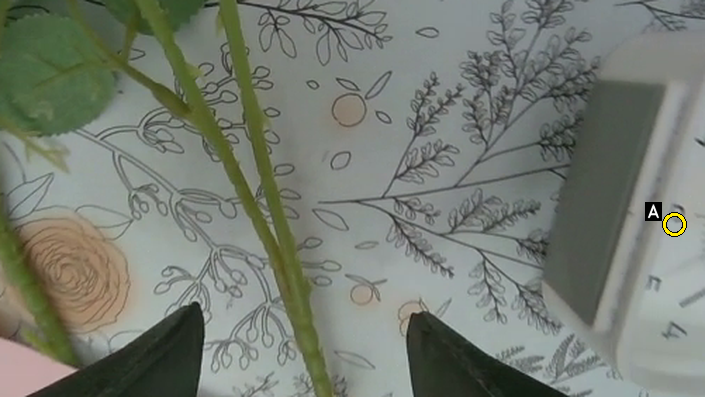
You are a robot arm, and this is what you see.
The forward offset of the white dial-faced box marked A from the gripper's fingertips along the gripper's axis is 8 mm.
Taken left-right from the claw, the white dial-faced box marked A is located 89 mm to the right.
